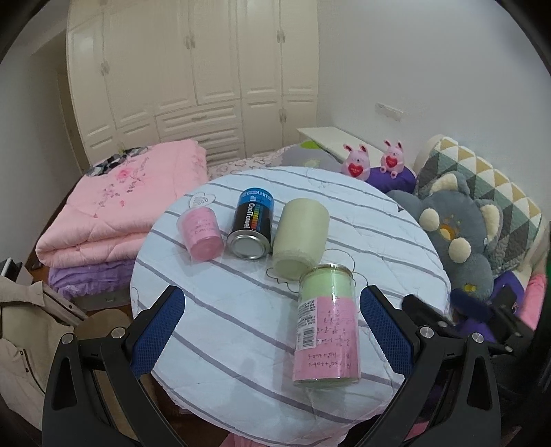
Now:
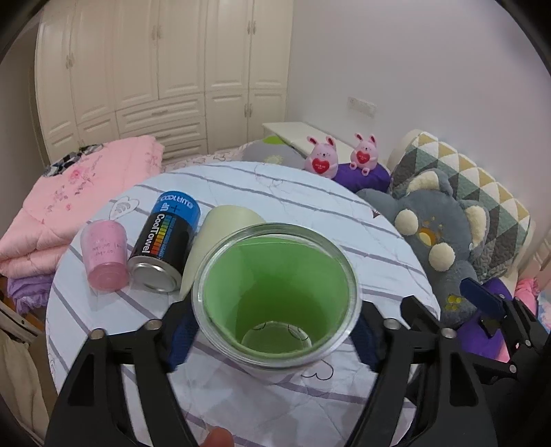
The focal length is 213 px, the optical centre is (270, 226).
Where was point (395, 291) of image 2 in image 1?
[412, 261]
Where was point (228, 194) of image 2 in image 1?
[289, 192]
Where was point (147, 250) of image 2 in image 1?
[248, 226]
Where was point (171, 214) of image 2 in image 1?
[259, 204]
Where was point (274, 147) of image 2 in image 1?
[311, 151]
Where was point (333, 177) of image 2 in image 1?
[366, 179]
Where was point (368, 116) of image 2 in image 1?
[396, 122]
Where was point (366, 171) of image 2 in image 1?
[394, 174]
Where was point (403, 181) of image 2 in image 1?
[427, 183]
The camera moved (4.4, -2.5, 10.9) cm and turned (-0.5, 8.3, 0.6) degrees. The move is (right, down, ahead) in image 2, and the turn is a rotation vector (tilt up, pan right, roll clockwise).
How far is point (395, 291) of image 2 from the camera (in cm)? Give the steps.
Same point in image 1: (412, 261)
Lens distortion: too large to triangulate
Estimated depth ~ 22.0 cm
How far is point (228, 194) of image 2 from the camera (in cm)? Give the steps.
Same point in image 1: (289, 192)
Lens distortion: small
Without the rotation = (289, 192) rotated by (0.5, -8.3, -0.6) degrees = (258, 190)
Shift in x = 258 - 228 = 30 px
Pixels from centre = 258 - 270 = -12 px
Depth = (focal length * move right - pixels from centre * move ahead) / shift = (213 * 4.4 - (-12) * 10.9) / 30 = (937.2 - (-130.8)) / 30 = 1068 / 30 = 35.6 cm
